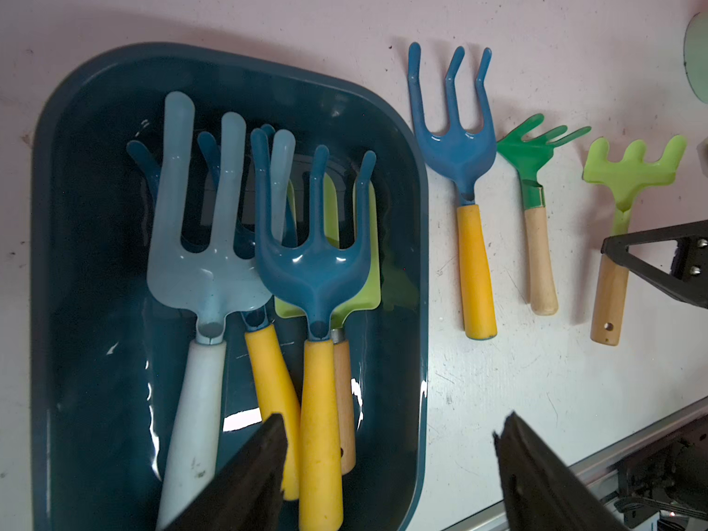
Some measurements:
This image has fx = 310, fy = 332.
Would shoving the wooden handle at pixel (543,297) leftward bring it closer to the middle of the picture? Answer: yes
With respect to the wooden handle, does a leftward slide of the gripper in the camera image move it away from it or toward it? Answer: away from it
